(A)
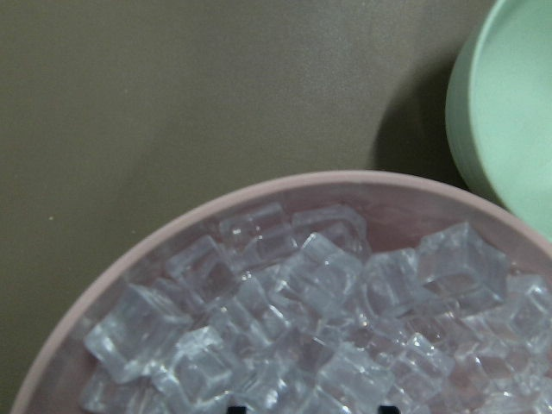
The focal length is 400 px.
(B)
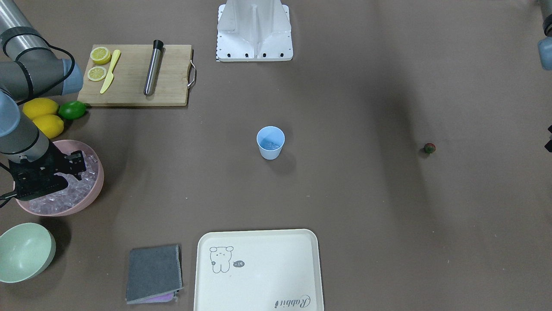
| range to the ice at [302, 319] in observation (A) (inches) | 6.3 |
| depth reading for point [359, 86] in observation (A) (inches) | 8.4 |
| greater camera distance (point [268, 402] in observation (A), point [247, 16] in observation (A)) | point [247, 16] in observation (A) |
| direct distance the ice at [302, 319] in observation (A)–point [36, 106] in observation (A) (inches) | 6.4 |
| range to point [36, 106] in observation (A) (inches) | 7.7 |
